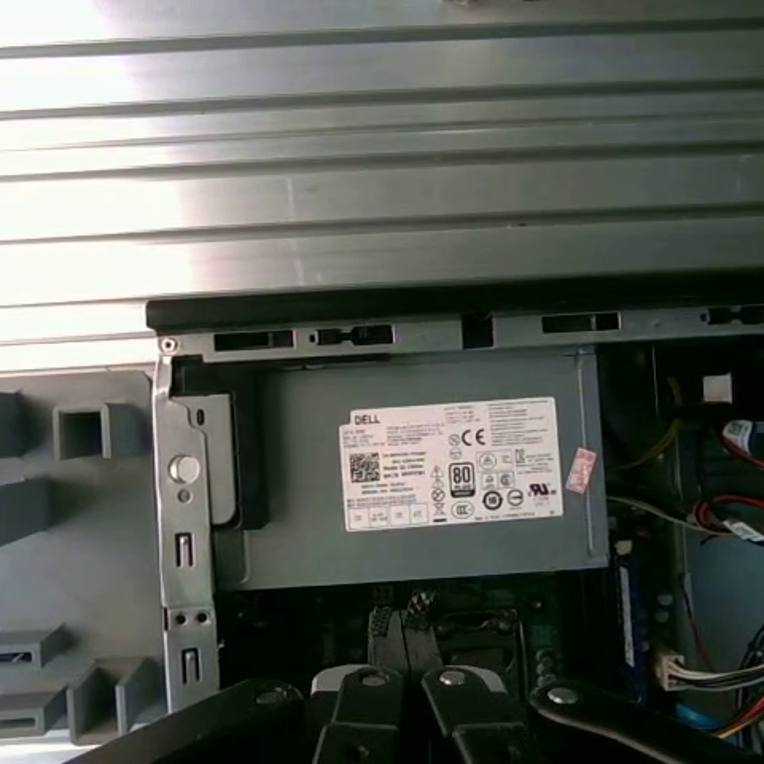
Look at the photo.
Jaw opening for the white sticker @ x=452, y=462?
4.2cm.
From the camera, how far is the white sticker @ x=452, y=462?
22.2cm.
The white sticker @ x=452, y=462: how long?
7.6cm.
